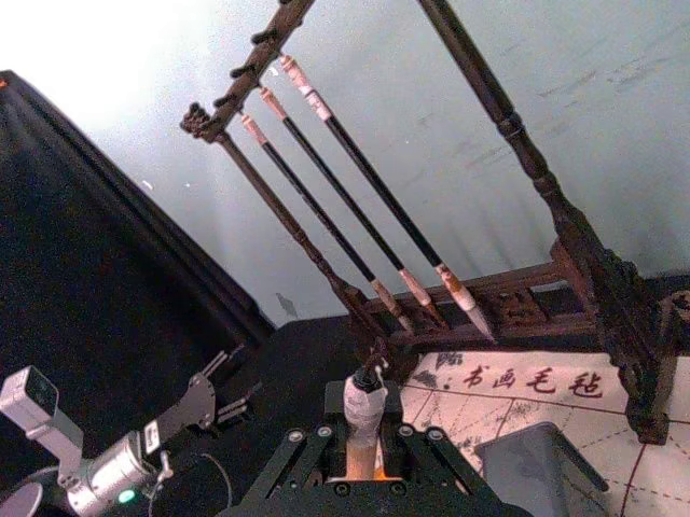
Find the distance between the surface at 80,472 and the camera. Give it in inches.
It's 16.2 inches away.

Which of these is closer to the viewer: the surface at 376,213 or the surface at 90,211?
The closer one is the surface at 376,213.

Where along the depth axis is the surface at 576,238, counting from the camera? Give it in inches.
I'd say 9.7 inches.

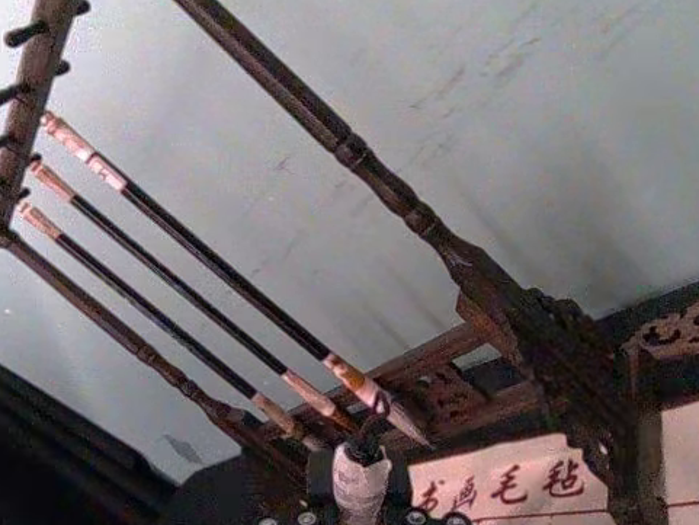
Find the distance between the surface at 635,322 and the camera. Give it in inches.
It's 13.8 inches away.

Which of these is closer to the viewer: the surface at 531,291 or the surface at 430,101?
The closer one is the surface at 531,291.

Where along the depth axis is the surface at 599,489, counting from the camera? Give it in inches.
I'd say 11.0 inches.

